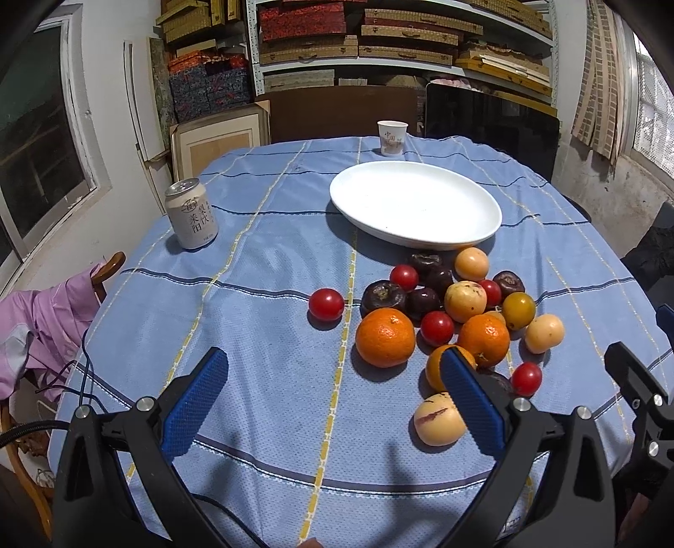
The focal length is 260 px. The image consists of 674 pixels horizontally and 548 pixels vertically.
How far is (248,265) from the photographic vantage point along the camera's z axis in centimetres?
29.8

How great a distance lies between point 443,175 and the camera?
412 millimetres

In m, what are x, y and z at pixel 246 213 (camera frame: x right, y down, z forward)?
(-0.139, -0.103, 0.389)

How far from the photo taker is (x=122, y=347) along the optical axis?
20.9cm

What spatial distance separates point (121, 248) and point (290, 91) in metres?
1.238

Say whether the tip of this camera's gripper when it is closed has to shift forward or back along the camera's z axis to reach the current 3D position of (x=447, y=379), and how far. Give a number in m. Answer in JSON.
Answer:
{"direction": "back", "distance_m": 0.032}

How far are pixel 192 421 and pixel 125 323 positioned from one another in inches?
10.06

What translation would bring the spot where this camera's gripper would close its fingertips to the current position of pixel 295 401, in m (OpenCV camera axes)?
(-0.028, 0.059, 0.050)

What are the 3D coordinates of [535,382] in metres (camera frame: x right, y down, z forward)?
(0.163, 0.084, 0.149)

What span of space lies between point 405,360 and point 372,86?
1441 millimetres

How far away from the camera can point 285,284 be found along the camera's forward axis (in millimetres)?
273

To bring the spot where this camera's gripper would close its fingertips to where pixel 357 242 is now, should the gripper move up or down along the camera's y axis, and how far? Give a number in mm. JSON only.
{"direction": "up", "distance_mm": 80}

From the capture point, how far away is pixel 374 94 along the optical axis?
3.722 ft

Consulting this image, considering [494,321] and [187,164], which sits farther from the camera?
[187,164]

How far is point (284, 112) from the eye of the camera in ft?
3.946

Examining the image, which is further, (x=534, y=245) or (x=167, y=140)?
(x=167, y=140)

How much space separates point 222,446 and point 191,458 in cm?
3.0

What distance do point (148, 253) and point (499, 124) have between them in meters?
1.682

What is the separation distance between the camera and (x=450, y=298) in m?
0.212

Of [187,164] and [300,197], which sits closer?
[300,197]

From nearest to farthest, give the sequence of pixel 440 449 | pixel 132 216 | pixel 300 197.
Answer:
pixel 440 449, pixel 300 197, pixel 132 216

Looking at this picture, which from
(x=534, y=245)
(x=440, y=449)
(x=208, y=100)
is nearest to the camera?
(x=440, y=449)

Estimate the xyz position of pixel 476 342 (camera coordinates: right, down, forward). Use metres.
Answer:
(0.109, 0.049, 0.171)

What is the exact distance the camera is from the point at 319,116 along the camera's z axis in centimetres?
122.0

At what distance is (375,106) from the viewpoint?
1173 millimetres

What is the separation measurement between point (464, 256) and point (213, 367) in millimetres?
259

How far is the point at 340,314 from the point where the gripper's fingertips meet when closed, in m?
0.099
